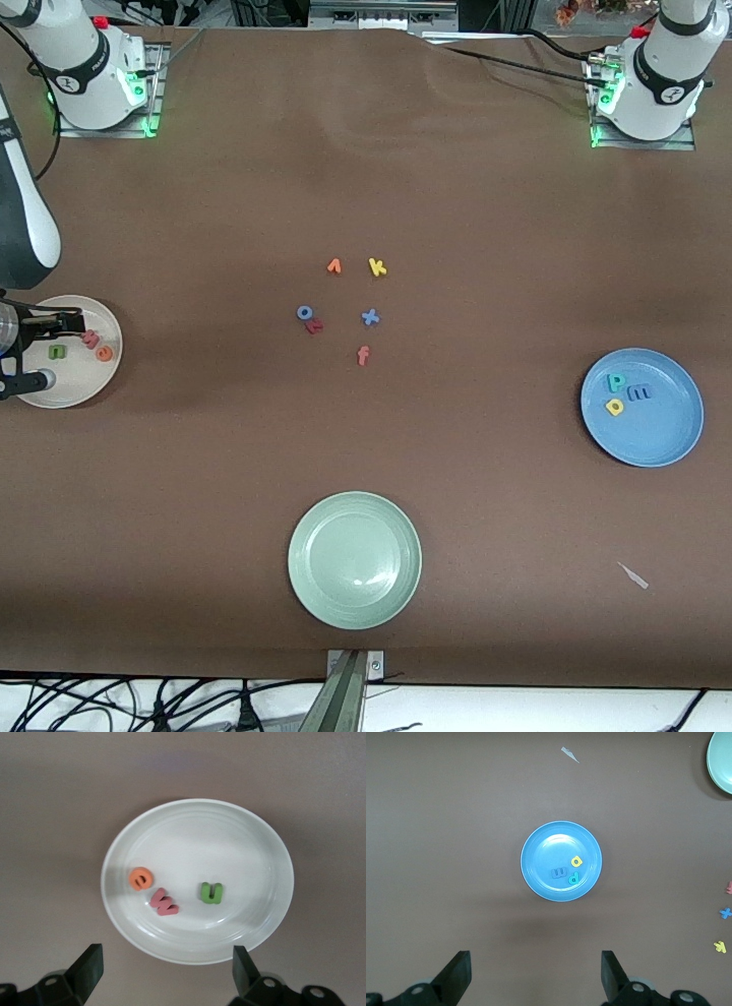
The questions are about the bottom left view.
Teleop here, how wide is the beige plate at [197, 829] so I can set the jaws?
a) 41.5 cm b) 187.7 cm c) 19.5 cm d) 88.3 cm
c)
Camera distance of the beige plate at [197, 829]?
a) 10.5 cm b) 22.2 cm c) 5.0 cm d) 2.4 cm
b)
